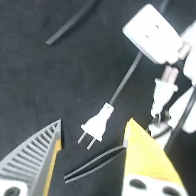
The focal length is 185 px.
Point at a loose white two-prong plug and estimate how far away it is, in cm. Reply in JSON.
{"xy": [95, 127], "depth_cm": 19.3}
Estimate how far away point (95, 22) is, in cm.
19.0
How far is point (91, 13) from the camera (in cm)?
18.9
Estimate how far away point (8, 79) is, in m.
0.204
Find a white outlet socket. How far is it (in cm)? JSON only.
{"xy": [152, 34], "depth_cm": 16.7}
